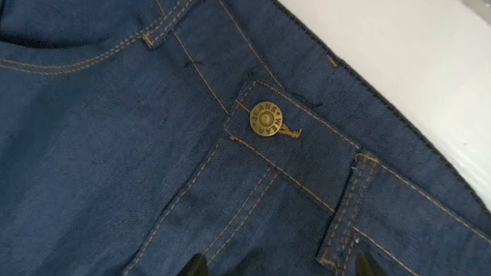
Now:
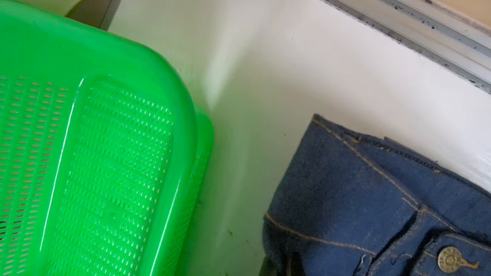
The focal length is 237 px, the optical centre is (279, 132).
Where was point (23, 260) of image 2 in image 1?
out of view
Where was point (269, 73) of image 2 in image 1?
out of view
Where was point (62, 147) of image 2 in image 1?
out of view
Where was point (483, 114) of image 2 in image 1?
out of view
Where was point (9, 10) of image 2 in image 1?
out of view
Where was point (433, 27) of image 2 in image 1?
out of view
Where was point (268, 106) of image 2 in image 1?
out of view
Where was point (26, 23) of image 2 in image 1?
out of view
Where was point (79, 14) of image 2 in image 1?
out of view
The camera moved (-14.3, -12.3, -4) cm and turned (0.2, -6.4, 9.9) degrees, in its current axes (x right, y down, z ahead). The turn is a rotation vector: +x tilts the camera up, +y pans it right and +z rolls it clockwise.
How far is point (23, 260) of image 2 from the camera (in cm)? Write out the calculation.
Same point in image 1: out of view, so can't triangulate
Estimated depth ~ 29.9 cm
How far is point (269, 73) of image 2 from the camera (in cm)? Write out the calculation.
Same point in image 1: out of view, so can't triangulate
Estimated depth ~ 24.4 cm
